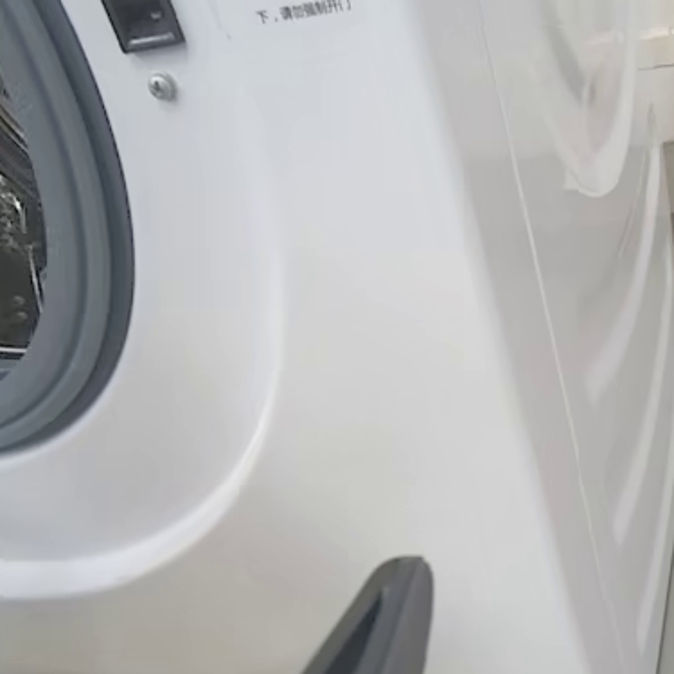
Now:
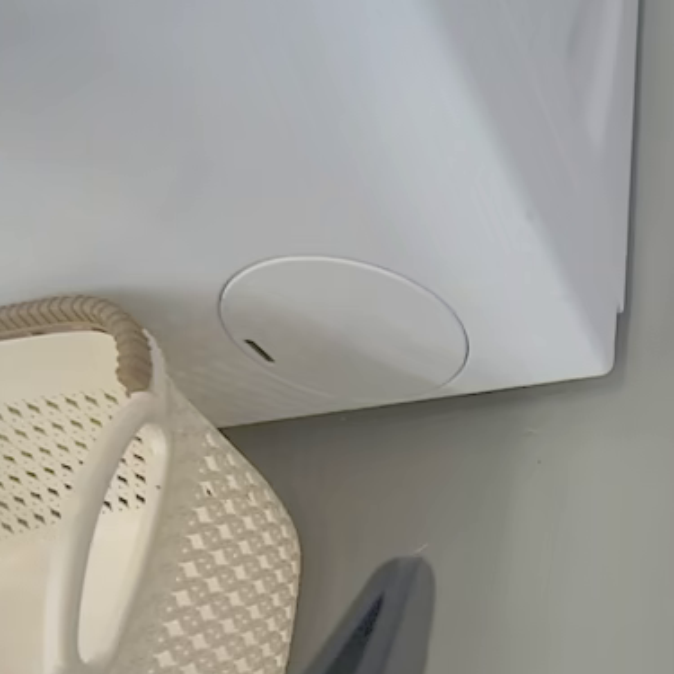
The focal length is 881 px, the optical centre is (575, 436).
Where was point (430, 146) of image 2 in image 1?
[543, 664]
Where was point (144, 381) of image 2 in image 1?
out of view
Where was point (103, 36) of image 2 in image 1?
[350, 565]
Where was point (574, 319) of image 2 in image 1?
out of view
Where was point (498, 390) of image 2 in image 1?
out of view
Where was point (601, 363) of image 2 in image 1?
out of view
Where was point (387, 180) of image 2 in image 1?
out of view
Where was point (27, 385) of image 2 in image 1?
out of view
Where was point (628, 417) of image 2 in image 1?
out of view
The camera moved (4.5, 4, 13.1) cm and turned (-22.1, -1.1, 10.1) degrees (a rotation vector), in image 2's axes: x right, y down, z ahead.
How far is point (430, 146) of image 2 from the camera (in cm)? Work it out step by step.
Same point in image 1: (543, 664)
Lens distortion: small
Corrected for the turn = (543, 664) rotated by (22.1, 1.1, -10.1) degrees = (570, 321)
Disparity in y = 321 − 146 = 175 px
Pixels from centre = 321 − 436 = -115 px
Depth = (focal length × move down − pixels from centre × move ahead) ÷ disparity = (881 × 4 − (-115) × 13.1) ÷ 175 = (3524 − (-1506.5)) ÷ 175 = 5030.5 ÷ 175 = 28.7 cm
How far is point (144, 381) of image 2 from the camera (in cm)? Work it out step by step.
Same point in image 1: out of view, so can't triangulate
Estimated depth ≈ 31.9 cm
